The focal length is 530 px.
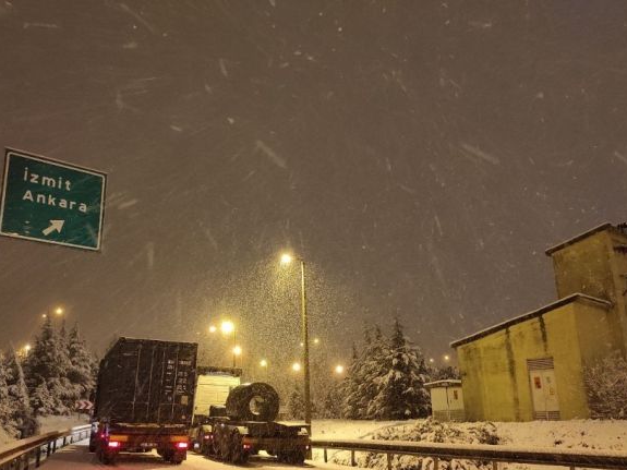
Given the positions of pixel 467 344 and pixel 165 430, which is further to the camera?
pixel 467 344

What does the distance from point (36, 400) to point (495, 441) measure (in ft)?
184

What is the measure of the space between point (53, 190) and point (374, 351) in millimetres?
48862

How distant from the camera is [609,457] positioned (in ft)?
31.2

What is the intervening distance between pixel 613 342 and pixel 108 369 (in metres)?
24.5

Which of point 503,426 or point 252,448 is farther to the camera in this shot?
point 503,426

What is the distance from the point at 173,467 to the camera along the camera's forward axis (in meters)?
15.3

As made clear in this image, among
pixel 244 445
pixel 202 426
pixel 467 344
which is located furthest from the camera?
pixel 467 344

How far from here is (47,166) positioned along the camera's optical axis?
41.9 feet

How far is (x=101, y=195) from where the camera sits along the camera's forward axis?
538 inches

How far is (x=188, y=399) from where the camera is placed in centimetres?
1751

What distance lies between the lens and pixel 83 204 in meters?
13.4

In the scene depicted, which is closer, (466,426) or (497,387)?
(466,426)

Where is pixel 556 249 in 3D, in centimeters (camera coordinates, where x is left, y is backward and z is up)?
(-1540, -3434, -90)

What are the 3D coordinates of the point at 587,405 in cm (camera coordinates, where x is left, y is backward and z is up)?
(-1252, -2484, -780)

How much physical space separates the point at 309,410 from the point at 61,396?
5377 centimetres

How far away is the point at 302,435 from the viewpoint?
17.2m

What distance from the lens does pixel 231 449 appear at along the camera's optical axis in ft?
55.8

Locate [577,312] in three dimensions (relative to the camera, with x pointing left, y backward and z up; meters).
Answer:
(-12.74, -26.20, -3.75)

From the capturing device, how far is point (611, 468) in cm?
949

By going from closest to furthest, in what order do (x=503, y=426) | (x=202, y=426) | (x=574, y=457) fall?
(x=574, y=457) → (x=202, y=426) → (x=503, y=426)

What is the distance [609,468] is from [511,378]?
19.8m

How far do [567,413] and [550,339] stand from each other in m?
3.53
